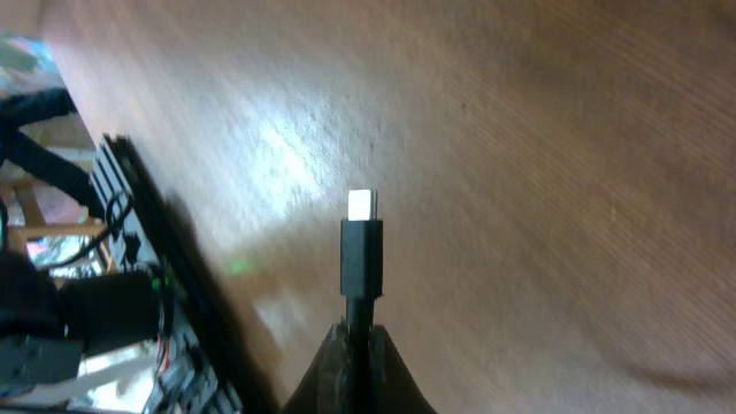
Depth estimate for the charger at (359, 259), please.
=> 9.2 cm
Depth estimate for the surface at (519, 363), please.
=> 16.9 cm
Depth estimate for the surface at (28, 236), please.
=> 135.6 cm
